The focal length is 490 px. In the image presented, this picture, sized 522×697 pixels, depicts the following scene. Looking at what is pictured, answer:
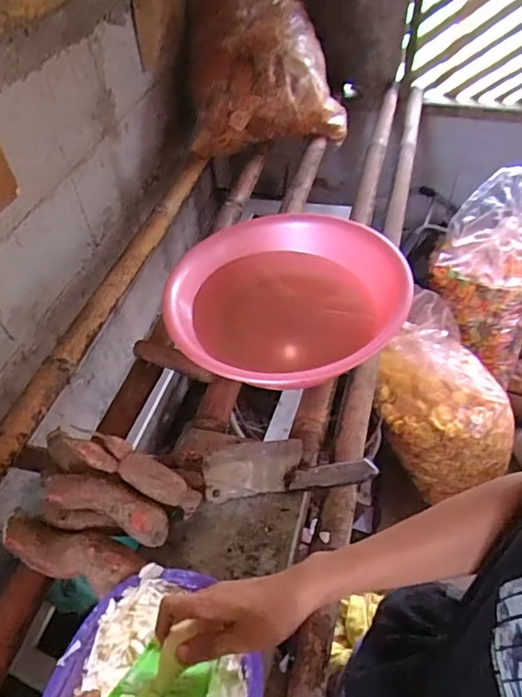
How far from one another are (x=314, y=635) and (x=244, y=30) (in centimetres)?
135.1

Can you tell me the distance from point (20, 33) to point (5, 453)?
673 millimetres

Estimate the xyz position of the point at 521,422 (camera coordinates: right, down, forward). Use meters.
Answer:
(0.909, 0.258, 1.723)

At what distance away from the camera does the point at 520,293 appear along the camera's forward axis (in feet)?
5.217

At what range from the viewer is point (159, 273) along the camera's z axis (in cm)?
155.7

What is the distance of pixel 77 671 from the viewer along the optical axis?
20.43 inches

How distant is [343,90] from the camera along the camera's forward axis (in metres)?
1.680

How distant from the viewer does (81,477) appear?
662 millimetres

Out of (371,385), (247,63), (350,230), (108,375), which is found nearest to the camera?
(371,385)

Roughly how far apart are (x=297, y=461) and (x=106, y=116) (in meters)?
0.907

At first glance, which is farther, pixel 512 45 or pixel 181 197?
pixel 512 45

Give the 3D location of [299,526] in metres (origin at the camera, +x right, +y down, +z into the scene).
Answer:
(0.052, 0.241, 0.669)

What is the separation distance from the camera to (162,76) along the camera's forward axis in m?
1.204

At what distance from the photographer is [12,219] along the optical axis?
0.892 meters

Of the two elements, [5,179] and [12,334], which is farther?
[12,334]

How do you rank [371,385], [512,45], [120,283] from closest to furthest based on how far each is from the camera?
[371,385]
[120,283]
[512,45]

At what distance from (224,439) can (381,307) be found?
42.8 cm

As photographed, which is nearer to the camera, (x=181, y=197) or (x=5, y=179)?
(x=5, y=179)

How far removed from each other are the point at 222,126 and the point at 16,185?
2.094ft

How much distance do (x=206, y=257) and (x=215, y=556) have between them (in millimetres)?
543

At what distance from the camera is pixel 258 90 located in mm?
1256

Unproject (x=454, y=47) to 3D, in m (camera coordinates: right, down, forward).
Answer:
(0.634, -0.985, 1.620)

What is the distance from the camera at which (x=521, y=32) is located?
155.8 centimetres
